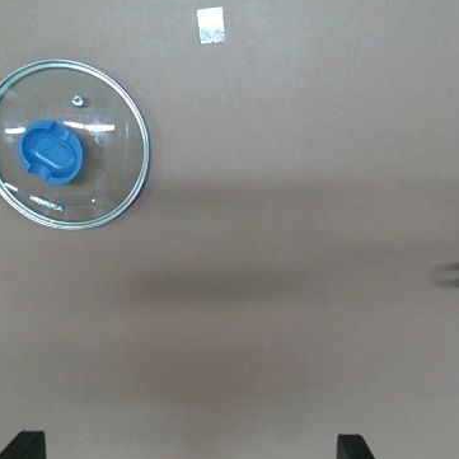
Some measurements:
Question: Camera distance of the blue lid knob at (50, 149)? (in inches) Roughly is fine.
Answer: About 19 inches from the camera.

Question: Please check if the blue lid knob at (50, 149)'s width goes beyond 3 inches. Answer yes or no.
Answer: No.

